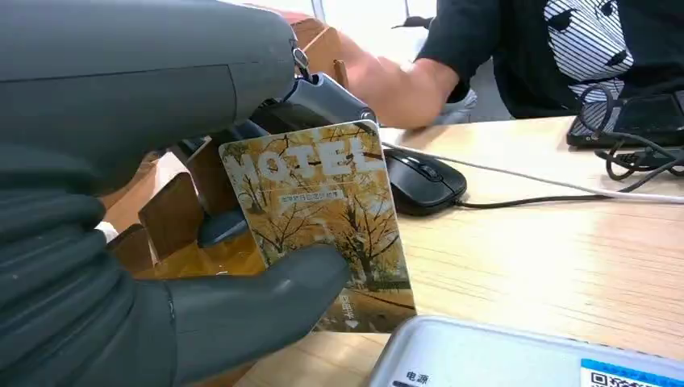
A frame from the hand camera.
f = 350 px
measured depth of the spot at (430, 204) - 9 inches.
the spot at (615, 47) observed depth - 20 inches.
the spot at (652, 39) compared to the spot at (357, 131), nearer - The spot at (357, 131).
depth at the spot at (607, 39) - 20 inches.
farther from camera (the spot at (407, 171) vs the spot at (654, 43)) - The spot at (654, 43).
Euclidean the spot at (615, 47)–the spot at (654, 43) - 2 inches.
